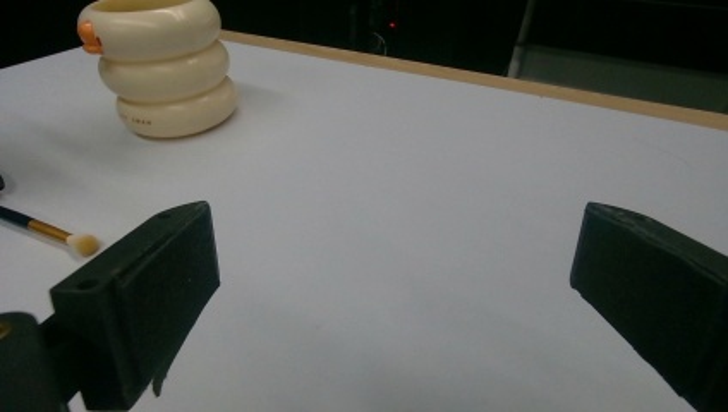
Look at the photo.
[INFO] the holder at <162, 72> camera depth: 28 centimeters.
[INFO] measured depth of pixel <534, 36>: 145 centimeters.
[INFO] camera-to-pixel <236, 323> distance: 18 centimeters.
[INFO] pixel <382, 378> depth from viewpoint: 16 centimeters.
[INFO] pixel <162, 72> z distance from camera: 28 centimeters.
